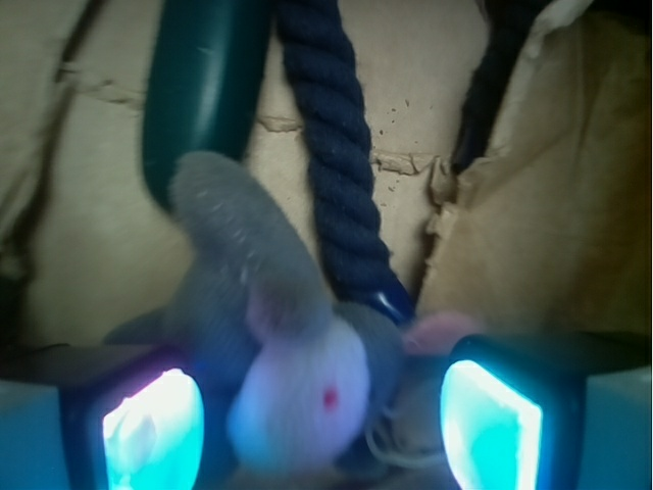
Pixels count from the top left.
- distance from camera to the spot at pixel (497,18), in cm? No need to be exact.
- 9 centimetres.
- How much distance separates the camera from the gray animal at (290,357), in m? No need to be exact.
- 0.06 metres.
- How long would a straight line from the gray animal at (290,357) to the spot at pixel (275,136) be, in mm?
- 59 millimetres.
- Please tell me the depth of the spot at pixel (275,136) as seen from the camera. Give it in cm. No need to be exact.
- 9 centimetres.
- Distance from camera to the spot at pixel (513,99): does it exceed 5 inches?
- Nope.
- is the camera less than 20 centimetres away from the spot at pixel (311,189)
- Yep.
